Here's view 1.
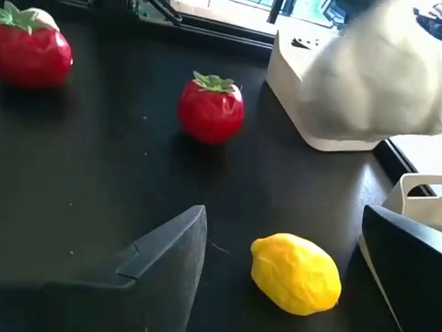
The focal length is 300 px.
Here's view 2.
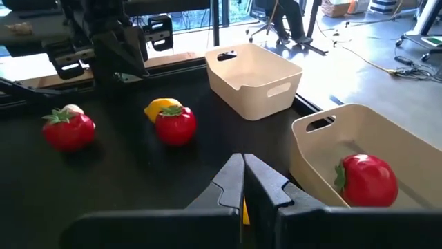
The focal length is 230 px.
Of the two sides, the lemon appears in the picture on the left.
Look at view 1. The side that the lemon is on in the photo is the right.
